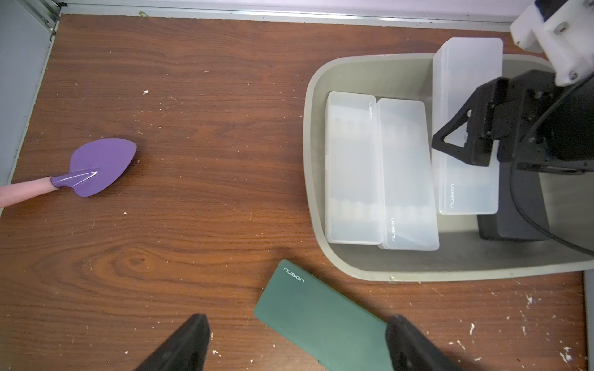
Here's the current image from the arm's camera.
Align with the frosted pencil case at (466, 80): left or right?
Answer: Right
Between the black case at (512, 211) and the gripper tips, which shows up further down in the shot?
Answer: The gripper tips
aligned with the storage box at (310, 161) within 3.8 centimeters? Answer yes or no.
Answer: Yes
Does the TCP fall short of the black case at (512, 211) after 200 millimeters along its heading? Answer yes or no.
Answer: No
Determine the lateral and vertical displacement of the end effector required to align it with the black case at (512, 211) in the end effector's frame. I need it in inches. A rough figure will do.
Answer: Right 11 inches, down 2 inches
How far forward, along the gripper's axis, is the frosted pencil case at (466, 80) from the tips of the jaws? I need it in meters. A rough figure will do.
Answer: 0.22 meters
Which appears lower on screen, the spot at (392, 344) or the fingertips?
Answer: The spot at (392, 344)
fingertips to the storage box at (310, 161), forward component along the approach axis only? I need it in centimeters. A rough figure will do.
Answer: 17 centimeters
